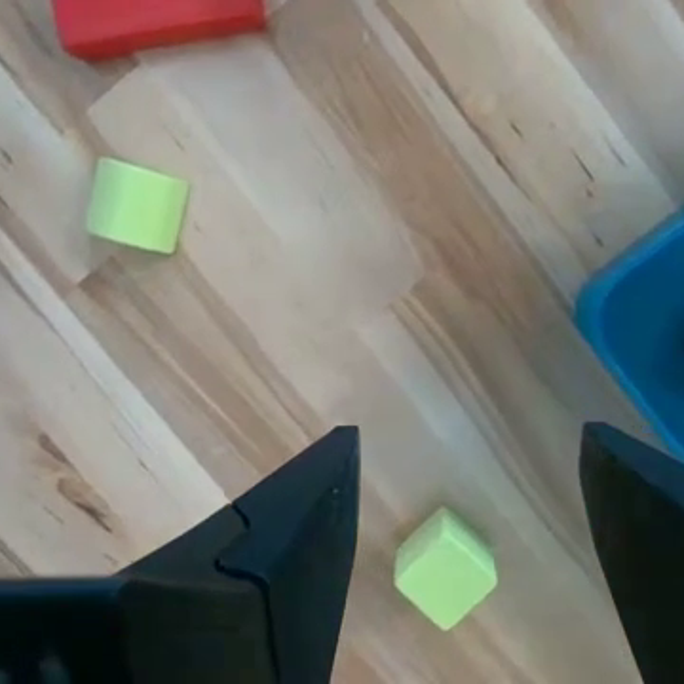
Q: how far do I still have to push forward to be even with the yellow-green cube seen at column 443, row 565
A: Around 0.095 m to go.
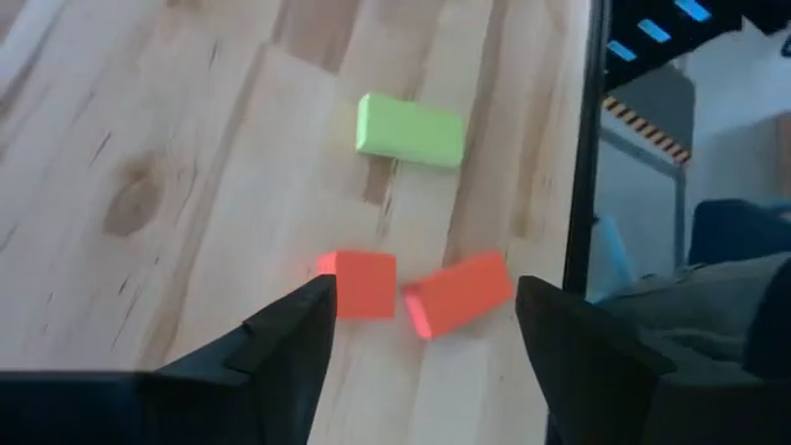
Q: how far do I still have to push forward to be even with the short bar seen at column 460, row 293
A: Around 0.092 m to go.
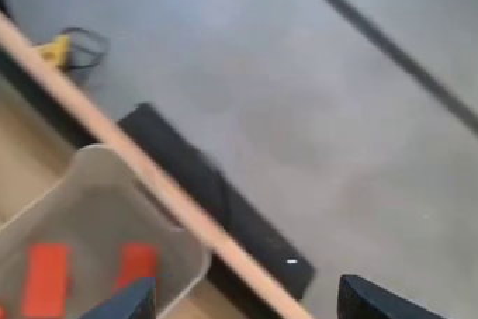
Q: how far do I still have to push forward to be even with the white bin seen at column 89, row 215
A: Around 0.303 m to go.
